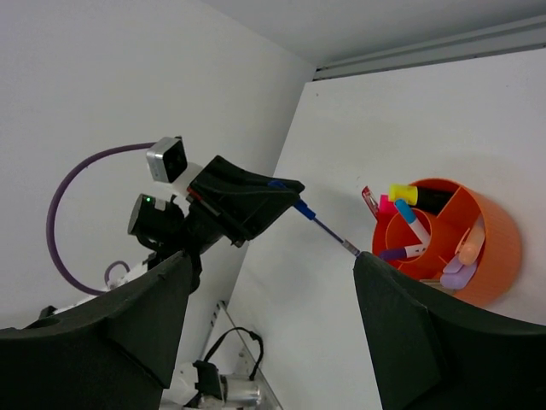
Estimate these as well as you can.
[INFO] finger-to-yellow cap near x=406, y=192 gap (centimeters): 30.5
[INFO] finger-to-pink cap near x=387, y=208 gap (centimeters): 31.4
[INFO] finger-to-blue cap near x=408, y=215 gap (centimeters): 27.3
[INFO] finger-to-blue pen near x=300, y=205 gap (centimeters): 23.7
